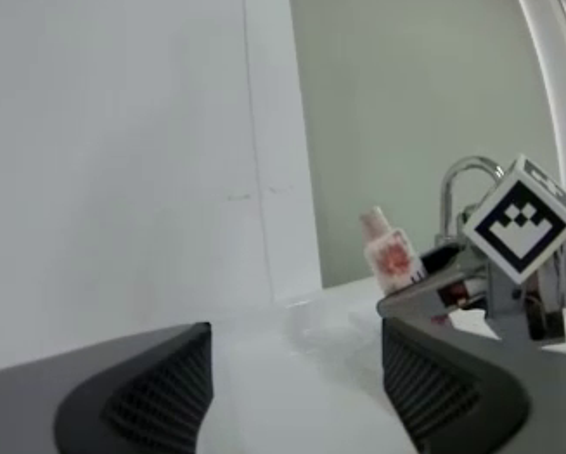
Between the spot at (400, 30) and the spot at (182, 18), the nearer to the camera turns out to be the spot at (182, 18).
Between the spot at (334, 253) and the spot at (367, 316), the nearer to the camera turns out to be the spot at (367, 316).
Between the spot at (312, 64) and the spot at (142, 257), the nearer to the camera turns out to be the spot at (142, 257).
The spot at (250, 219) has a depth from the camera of 43.7 cm.
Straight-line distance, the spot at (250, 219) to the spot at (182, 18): 39.4 cm.
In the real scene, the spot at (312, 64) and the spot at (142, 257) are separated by 57.8 cm, point to point.
